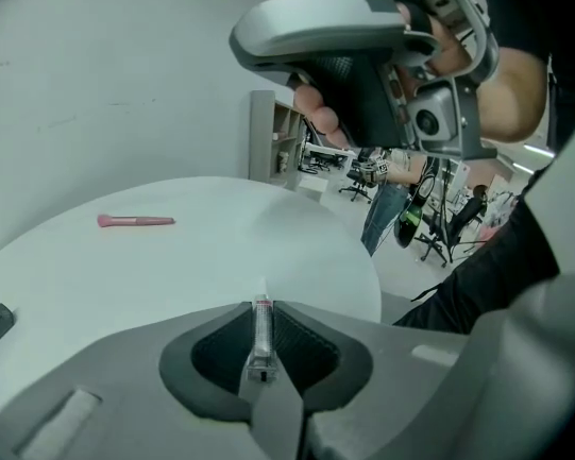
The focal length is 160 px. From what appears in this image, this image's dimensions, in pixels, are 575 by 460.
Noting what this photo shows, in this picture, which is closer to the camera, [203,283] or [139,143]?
[203,283]

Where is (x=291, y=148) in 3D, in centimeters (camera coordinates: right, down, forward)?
(4.8, -69.4, 127.3)

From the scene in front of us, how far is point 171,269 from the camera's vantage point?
12.1 cm

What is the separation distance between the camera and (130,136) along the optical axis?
0.248 meters

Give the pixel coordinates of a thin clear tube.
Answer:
(261,338)

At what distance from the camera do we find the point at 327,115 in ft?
0.301

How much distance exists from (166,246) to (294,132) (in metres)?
1.377

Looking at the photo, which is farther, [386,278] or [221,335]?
[386,278]

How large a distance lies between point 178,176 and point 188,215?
1.233 feet

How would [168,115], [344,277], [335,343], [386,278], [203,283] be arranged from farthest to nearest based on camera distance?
1. [386,278]
2. [168,115]
3. [344,277]
4. [203,283]
5. [335,343]

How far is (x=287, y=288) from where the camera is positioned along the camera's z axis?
13.2 cm

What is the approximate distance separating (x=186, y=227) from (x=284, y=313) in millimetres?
150

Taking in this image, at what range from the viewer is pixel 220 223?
0.614 feet

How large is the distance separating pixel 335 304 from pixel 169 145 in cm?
56.5

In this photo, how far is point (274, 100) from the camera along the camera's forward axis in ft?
2.290

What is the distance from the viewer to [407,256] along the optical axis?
5.870ft

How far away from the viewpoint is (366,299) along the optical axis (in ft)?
0.439

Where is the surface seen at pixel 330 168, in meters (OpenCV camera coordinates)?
(1.074, -1.512, 3.803)
